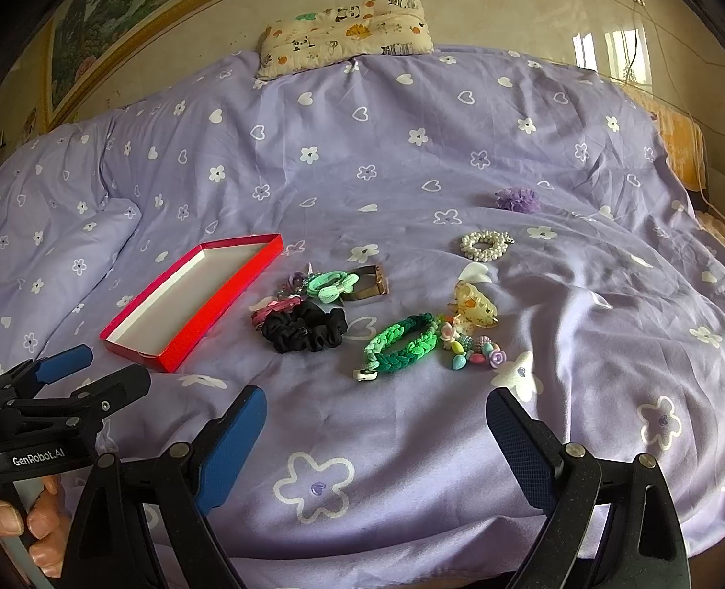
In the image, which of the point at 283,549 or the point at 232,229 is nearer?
the point at 283,549

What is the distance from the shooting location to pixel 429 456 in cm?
13.5

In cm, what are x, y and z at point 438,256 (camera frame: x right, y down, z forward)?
(8.8, -4.4, 33.5)

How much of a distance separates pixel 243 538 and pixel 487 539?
127mm

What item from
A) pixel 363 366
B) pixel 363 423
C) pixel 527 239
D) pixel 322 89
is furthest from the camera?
pixel 322 89

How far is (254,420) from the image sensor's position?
9.7 cm

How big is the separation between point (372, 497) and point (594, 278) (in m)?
0.309

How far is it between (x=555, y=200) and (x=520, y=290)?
1.095 feet

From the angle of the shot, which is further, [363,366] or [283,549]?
[363,366]

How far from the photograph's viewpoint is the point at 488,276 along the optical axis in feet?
0.971

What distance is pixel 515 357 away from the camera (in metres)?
0.183

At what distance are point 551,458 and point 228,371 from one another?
0.254 m

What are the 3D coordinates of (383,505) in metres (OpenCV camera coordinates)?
(0.010, 0.106, 0.120)

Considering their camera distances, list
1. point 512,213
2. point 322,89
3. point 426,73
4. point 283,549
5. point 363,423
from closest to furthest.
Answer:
1. point 283,549
2. point 363,423
3. point 512,213
4. point 426,73
5. point 322,89

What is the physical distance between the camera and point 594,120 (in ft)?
1.389

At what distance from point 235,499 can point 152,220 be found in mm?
845

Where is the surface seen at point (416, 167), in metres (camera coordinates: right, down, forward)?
(0.112, -0.270, 0.578)

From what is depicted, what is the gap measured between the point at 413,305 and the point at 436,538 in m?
0.207

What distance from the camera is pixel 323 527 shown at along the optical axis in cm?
11.3

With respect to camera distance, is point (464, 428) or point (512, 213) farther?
point (512, 213)

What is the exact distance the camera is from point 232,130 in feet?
1.919

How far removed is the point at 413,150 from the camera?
582 millimetres

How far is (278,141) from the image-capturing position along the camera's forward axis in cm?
59.8
